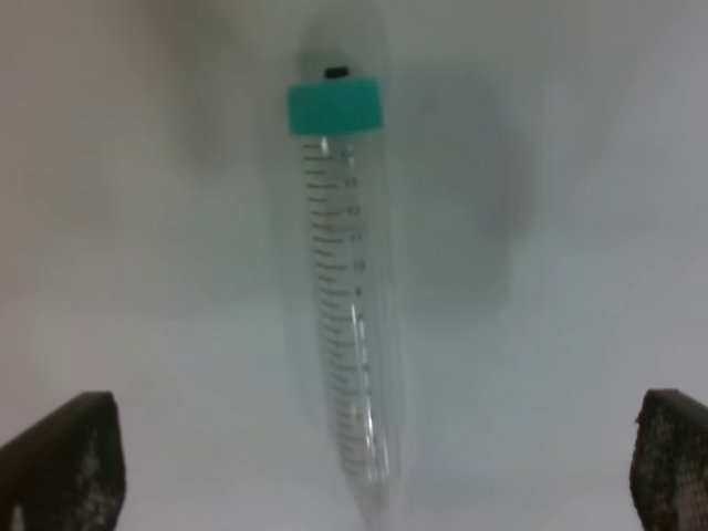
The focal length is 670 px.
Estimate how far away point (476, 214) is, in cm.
16.9
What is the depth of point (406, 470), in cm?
18.6
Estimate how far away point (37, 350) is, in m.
0.18
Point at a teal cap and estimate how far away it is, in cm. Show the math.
Pixel: (335, 107)
Edge pixels: (287, 111), (381, 103)
Apparent size = sqrt((381 - 287)**2 + (111 - 103)**2) = 94 px
Real size ~ 2.1 cm
Depth = focal length * real size / apparent size = 670 * 2.1 / 94 = 15.0 cm
